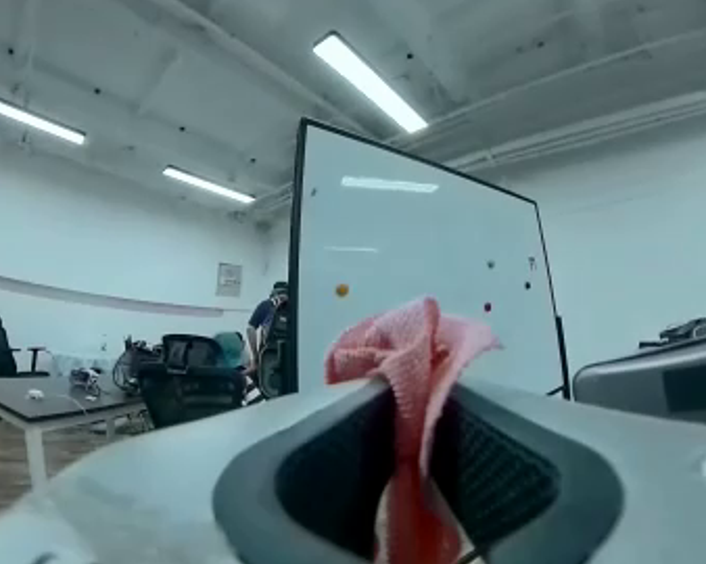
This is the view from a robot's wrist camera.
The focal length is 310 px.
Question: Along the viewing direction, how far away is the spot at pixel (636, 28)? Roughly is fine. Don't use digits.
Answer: Five feet.

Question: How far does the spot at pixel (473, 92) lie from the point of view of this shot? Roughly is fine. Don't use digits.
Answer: Ten feet.

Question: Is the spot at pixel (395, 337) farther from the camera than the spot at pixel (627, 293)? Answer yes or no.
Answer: No.

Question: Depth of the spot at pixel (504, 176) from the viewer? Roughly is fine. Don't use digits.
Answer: Ten feet.

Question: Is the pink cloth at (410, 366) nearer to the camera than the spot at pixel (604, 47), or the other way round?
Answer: The pink cloth at (410, 366).

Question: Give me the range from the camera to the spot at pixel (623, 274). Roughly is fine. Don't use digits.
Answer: Seven feet.

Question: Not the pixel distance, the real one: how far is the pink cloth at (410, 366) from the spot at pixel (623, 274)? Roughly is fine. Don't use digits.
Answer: Ten feet.

